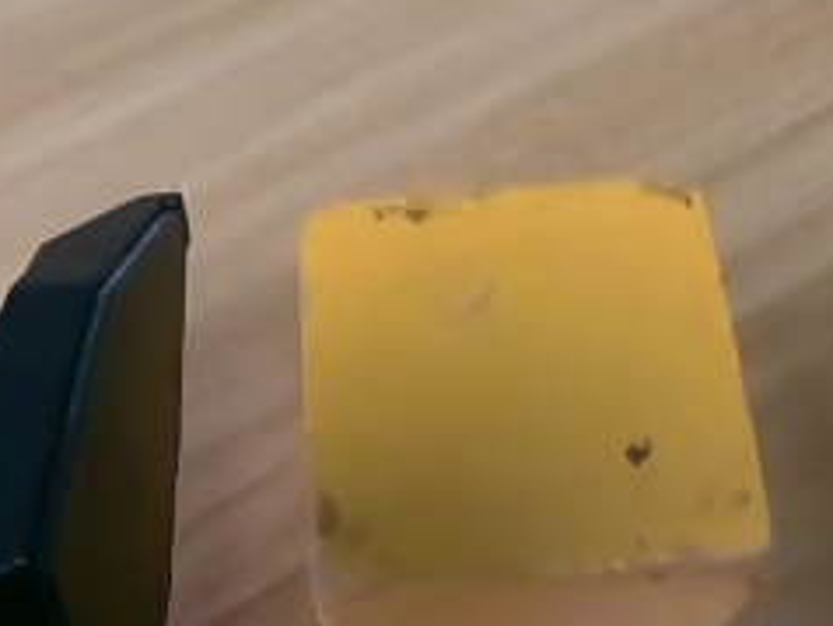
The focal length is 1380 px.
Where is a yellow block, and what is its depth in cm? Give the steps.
Location: (519, 389)
Edges: (311, 447), (750, 411)
Size in pixels = sqrt((750 - 311)^2 + (447 - 411)^2) = 440 px
Real size: about 3.8 cm
Distance from the camera = focal length * real size / size in pixels = 1380 * 3.8 / 440 = 11.9 cm
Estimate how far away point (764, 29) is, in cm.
19.2
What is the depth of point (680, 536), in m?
0.115
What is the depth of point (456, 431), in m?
0.120
